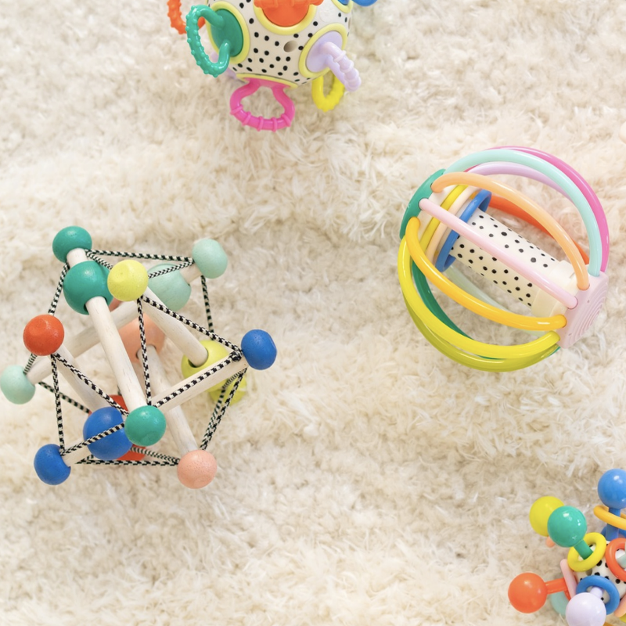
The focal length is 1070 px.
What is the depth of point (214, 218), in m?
0.702
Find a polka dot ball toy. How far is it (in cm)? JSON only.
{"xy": [501, 257], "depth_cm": 60.6}
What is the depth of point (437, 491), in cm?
69.3
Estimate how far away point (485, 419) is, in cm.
68.6
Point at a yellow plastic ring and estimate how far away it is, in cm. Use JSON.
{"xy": [467, 297], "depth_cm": 61.4}
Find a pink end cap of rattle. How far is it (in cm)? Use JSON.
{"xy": [584, 311], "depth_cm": 62.0}
